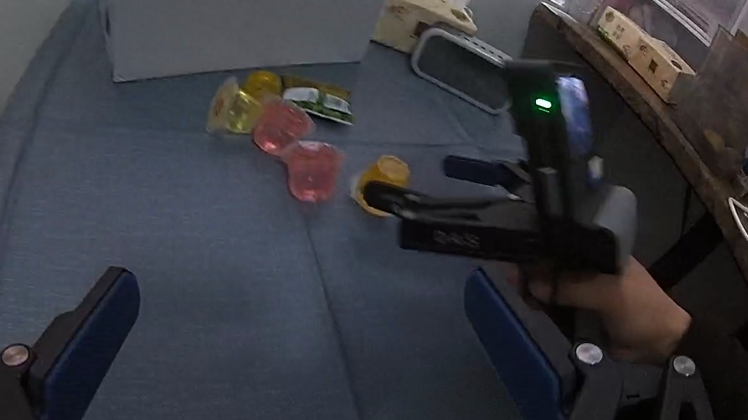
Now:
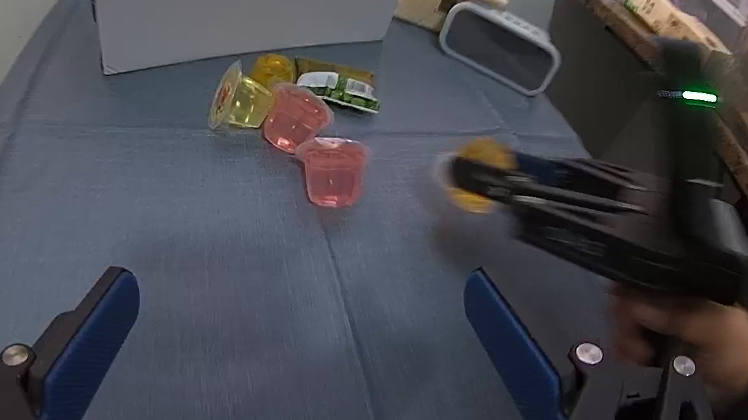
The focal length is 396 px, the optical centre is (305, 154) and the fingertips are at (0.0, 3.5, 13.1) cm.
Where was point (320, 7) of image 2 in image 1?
[305, 30]
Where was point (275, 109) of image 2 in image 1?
[264, 118]
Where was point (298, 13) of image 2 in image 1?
[286, 35]
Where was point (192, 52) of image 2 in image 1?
[192, 66]
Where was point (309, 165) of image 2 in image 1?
[292, 166]
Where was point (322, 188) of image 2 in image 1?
[302, 184]
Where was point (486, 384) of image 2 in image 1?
[467, 378]
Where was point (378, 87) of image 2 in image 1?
[353, 102]
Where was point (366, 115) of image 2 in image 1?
[342, 126]
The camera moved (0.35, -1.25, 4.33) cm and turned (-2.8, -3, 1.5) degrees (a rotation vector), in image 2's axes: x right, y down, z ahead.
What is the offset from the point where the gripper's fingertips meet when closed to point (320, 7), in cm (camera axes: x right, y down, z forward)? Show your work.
Same point in image 1: (305, 30)
Lens distortion: small
Corrected for the turn = (305, 30) rotated by (2.8, 3, -1.5) degrees = (322, 8)
Shift in x = 322 - 320 = 2 px, too small to triangulate
Estimated depth ~ 33.7 cm
Right of the camera ~ 1.4 cm
Down from the camera ~ -13.2 cm
Offset = (right, down, depth) - fingertips = (1.4, -13.2, 33.7) - (0.0, 3.5, 13.1) = (1.4, -16.7, 20.6) cm
If I closed now, would that point be between the fingertips? no
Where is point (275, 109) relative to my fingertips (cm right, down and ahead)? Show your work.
Same point in image 1: (264, 118)
Lens distortion: small
Corrected for the turn = (264, 118) rotated by (2.8, 3, -1.5) degrees = (284, 99)
Shift in y = 99 - 109 = -10 px
Pixels from centre = 99 - 154 = -55 px
Depth = (focal length * move down - pixels from centre * move ahead) / shift = (396 * (-1.25) - (-55) * 4.33) / (-10) = (-495 - (-238.15)) / (-10) = -256.85 / (-10) = 25.7 cm
Right of the camera = (x - centre x) * depth / focal length = (275 - 305) * 25.7 / 396 = -1.9 cm
Down from the camera = (y - centre y) * depth / focal length = (109 - 154) * 25.7 / 396 = -2.9 cm
Offset = (right, down, depth) - fingertips = (-1.9, -2.9, 25.7) - (0.0, 3.5, 13.1) = (-1.9, -6.4, 12.6) cm
If I closed now, would that point be between the fingertips? no
